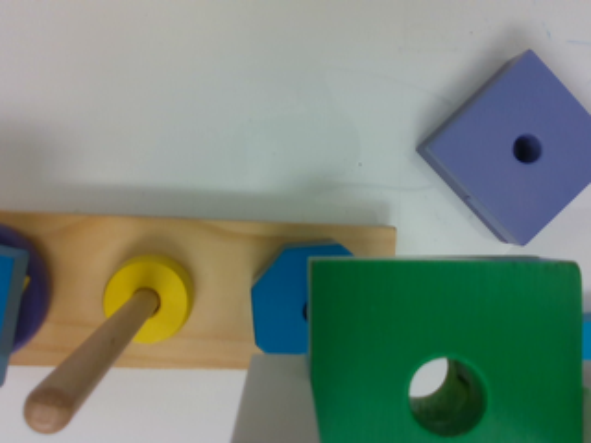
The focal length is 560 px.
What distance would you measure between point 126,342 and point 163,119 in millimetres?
156

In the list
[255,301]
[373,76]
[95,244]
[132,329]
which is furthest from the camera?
[373,76]

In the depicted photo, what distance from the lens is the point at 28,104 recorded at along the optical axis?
1.091 ft

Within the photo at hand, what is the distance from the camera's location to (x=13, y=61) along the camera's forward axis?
1.084 feet

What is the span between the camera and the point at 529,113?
1.062 feet

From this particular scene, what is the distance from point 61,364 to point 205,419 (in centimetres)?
18.9

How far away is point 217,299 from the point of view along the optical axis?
0.326 m

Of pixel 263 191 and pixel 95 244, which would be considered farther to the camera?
pixel 263 191

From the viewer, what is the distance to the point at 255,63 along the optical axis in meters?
0.339

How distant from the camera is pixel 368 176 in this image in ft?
1.139

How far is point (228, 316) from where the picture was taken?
12.89 inches

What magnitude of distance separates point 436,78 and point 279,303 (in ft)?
0.550

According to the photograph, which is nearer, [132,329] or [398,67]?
[132,329]

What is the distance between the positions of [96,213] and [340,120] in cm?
15.6

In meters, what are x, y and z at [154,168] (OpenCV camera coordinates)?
(-0.085, -0.031, 0.339)

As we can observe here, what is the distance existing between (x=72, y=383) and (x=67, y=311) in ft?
0.549

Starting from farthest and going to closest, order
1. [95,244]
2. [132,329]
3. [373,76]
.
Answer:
[373,76] → [95,244] → [132,329]

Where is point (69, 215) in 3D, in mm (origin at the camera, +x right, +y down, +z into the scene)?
(-127, -3, 318)

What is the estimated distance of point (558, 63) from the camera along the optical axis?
0.349 m

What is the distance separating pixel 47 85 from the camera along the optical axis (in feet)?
1.091

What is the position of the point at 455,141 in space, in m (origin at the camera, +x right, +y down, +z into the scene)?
(0.090, -0.045, 0.322)

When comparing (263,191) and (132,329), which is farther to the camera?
(263,191)

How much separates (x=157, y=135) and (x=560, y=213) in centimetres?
25.2
